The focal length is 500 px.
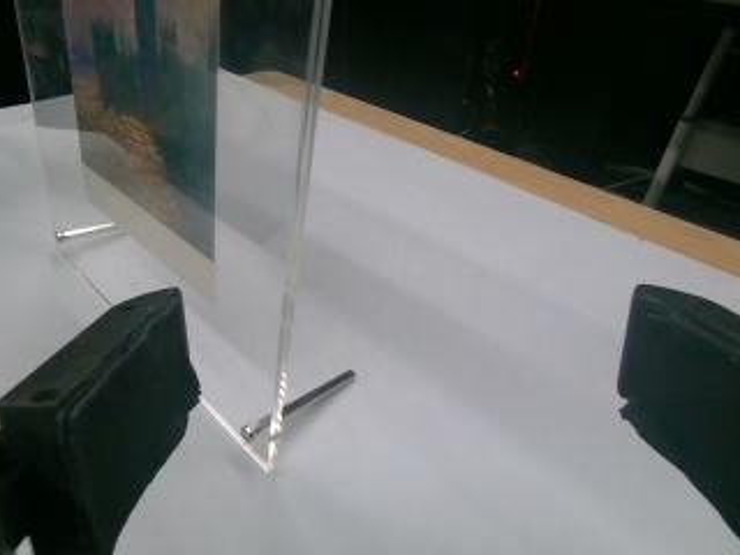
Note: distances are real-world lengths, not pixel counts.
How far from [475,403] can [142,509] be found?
0.539 feet

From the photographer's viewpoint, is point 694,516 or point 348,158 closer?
point 694,516

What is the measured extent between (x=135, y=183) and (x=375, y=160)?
28.5 cm

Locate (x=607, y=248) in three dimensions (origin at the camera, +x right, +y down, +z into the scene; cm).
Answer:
(18.3, -2.2, 39.0)

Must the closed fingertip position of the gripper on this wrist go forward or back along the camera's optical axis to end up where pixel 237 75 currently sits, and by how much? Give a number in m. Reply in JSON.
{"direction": "forward", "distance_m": 0.049}

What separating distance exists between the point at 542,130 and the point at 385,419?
188.4 cm

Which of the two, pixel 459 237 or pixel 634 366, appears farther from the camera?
pixel 459 237

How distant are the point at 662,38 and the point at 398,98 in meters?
0.889

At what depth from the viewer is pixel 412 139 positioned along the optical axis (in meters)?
0.579

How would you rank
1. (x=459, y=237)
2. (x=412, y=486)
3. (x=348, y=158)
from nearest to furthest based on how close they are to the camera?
(x=412, y=486) → (x=459, y=237) → (x=348, y=158)

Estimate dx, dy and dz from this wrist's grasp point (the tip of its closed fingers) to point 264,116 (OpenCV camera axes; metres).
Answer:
(-0.040, -0.059, 0.045)

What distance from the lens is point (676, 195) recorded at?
1863 mm

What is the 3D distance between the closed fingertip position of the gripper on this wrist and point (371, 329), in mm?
191

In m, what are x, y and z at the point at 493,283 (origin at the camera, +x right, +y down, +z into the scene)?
(0.085, 0.004, 0.347)

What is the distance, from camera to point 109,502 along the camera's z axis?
0.064 meters

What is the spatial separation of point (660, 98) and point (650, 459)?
1890 mm

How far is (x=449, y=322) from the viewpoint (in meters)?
0.312

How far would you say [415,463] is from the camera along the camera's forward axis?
9.21 inches

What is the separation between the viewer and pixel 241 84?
16.1 centimetres

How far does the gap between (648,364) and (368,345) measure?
0.701ft

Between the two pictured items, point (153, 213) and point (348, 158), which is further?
point (348, 158)

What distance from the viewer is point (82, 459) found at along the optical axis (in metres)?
0.059

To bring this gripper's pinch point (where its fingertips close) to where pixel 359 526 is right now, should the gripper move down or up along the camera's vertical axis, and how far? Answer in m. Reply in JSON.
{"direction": "down", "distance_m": 0.095}

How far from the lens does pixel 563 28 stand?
1.734 meters

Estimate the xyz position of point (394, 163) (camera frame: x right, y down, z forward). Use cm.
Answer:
(2.3, -11.0, 48.4)

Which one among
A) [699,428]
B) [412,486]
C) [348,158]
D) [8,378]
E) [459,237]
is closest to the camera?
[699,428]

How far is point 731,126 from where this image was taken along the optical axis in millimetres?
1598
